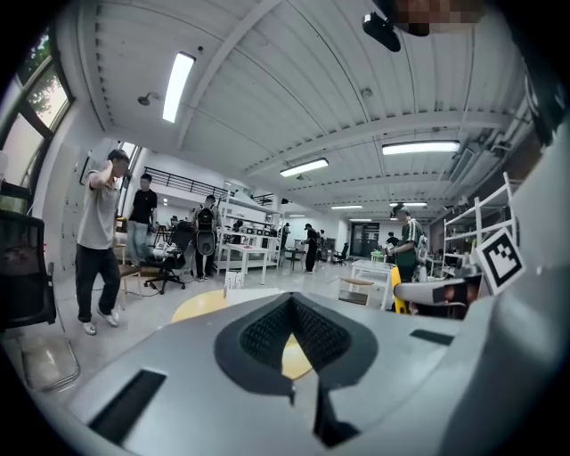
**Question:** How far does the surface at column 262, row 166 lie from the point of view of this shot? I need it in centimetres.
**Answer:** 323.8 cm.

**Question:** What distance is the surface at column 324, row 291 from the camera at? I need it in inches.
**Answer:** 105.7 in.

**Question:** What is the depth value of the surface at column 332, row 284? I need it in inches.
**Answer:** 124.8 in.

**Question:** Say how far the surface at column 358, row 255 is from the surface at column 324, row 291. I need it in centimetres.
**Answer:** 372.2 cm.

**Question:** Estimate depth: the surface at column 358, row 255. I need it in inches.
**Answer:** 217.3 in.

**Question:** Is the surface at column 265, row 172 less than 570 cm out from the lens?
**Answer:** Yes.

